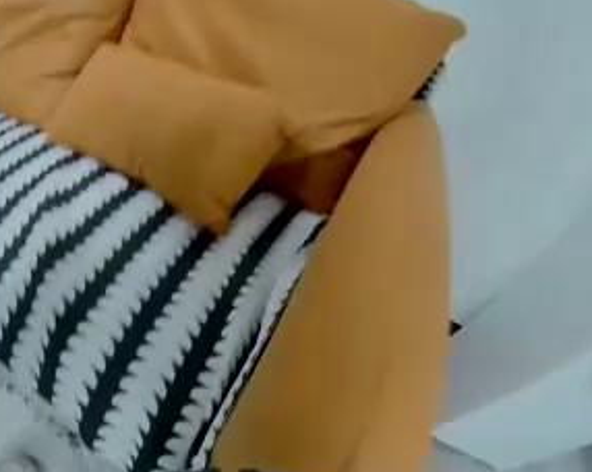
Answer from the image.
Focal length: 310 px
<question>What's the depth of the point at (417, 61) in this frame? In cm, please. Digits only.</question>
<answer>42.2</answer>
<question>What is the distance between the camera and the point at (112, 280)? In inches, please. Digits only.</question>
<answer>11.1</answer>
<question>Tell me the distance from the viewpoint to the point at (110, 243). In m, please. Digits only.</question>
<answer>0.313</answer>
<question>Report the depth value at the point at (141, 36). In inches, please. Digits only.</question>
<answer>18.2</answer>
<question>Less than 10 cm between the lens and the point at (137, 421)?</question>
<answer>no</answer>
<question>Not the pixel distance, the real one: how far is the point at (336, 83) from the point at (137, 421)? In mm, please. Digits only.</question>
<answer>451</answer>
